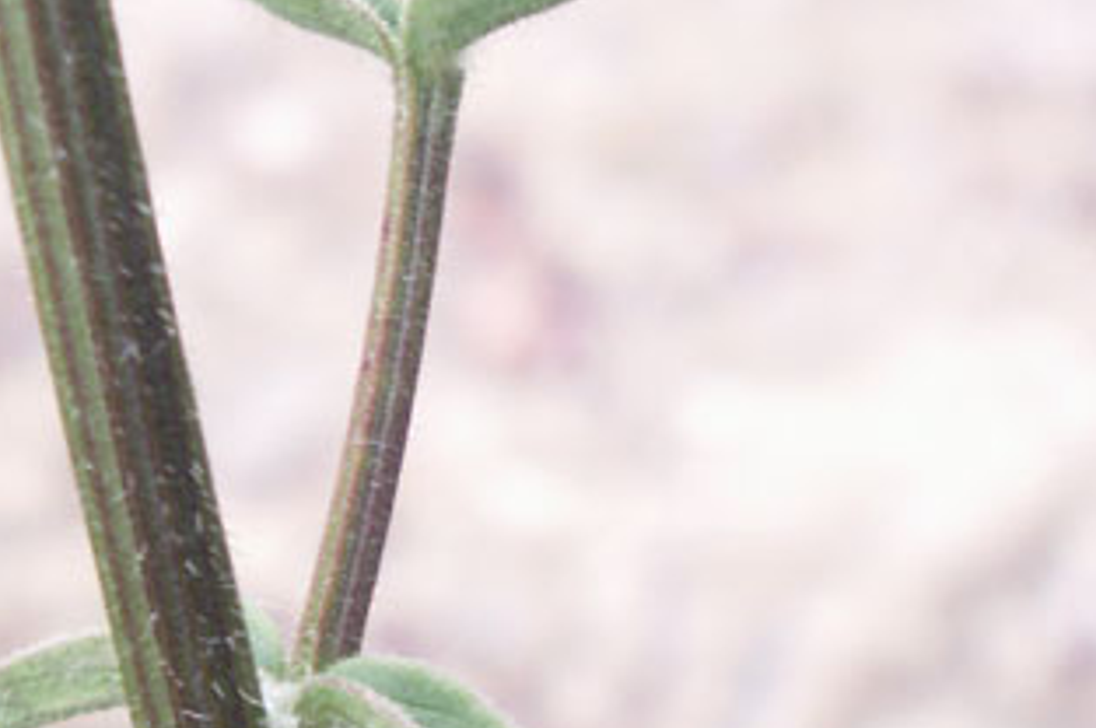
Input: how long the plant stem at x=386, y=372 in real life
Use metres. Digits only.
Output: 0.016
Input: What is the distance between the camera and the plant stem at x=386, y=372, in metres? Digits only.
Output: 0.139
